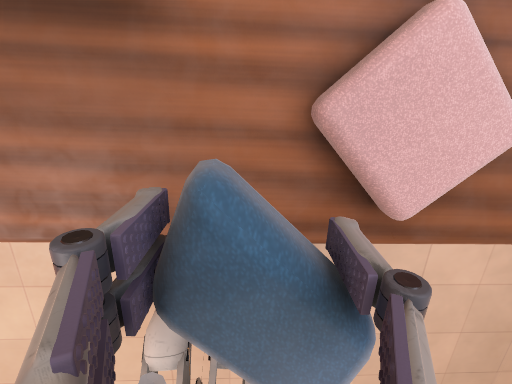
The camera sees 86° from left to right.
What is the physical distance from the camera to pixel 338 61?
0.941 feet

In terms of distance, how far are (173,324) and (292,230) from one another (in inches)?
2.39

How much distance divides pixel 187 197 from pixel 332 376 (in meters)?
0.098

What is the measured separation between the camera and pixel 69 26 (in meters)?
0.265

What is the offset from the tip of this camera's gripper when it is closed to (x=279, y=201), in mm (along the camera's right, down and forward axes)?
(32, -13, 209)

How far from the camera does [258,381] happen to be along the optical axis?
120 mm

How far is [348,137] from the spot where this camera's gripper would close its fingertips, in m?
0.181

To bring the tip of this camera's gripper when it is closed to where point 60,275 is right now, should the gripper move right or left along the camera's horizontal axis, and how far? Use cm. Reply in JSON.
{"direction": "left", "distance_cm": 5.0}

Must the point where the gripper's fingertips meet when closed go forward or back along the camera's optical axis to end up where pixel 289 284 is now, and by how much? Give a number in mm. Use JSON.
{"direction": "back", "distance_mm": 29}

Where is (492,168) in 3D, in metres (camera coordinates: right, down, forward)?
(0.290, -0.029, 0.337)

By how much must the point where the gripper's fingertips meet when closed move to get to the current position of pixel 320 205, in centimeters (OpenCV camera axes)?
(8.4, -0.8, 21.3)

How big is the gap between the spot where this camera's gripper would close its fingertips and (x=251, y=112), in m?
0.203

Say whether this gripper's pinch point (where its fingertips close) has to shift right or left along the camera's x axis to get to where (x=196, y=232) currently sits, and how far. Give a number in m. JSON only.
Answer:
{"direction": "left", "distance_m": 0.017}

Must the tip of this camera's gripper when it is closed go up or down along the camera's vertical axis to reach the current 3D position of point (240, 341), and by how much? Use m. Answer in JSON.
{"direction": "down", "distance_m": 0.036}

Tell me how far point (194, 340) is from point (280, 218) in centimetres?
6.1

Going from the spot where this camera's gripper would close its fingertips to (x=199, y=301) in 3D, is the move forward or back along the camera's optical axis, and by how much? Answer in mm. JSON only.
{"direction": "back", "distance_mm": 27}

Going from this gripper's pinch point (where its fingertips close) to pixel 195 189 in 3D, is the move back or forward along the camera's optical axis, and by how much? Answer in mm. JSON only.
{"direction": "back", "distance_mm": 36}

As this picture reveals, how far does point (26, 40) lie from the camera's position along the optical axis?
0.267 metres

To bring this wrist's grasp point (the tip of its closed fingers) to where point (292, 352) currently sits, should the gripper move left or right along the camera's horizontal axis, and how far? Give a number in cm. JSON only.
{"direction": "right", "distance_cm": 1.8}

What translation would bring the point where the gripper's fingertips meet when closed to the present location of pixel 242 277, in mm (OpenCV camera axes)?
(-2, 7, -31)
